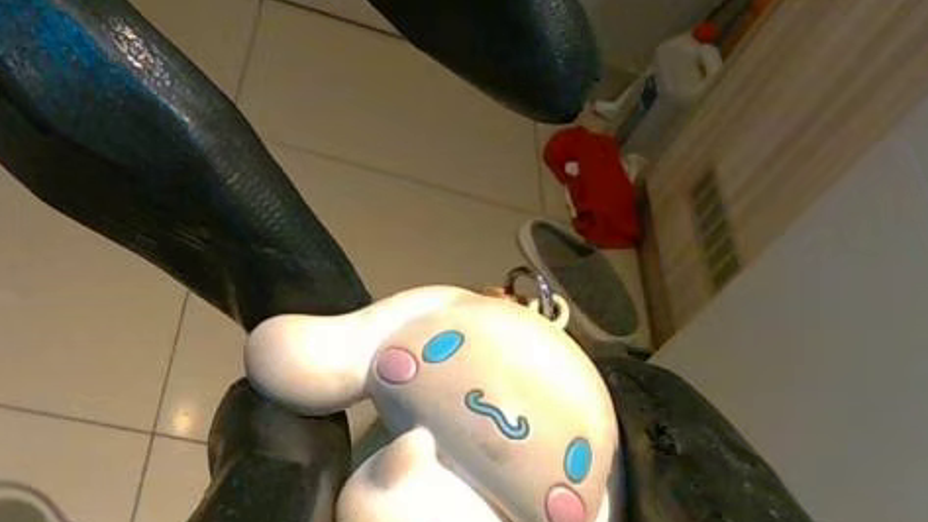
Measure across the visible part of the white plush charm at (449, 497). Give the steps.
Physical size ≈ 2.9 cm
Endpoints: (337, 520), (619, 463)
Apparent size = √((619 - 337)² + (520 - 463)²) = 288 px
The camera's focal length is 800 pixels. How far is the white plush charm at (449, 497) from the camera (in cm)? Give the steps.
Depth = focal length · physical size / apparent size = 800 · 2.9 / 288 = 8.1 cm
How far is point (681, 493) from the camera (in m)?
0.07
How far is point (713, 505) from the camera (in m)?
0.07
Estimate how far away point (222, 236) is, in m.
0.10
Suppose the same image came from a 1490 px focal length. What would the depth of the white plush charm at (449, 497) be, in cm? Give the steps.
Depth = focal length · physical size / apparent size = 1490 · 2.9 / 288 = 15.0 cm
